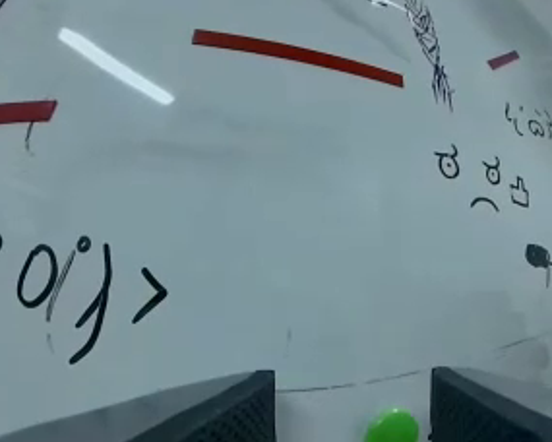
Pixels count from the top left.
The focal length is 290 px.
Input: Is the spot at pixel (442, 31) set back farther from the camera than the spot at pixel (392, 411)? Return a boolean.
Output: True
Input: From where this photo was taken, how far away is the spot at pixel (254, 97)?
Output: 144 mm
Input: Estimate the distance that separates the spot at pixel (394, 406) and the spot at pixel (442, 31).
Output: 277 mm
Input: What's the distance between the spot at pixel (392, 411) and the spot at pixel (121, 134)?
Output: 181 mm
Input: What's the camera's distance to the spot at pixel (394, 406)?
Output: 122 mm
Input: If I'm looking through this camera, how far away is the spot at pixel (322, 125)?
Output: 148 mm
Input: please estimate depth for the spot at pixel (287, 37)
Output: 157 mm
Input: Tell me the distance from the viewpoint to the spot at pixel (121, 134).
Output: 127 mm
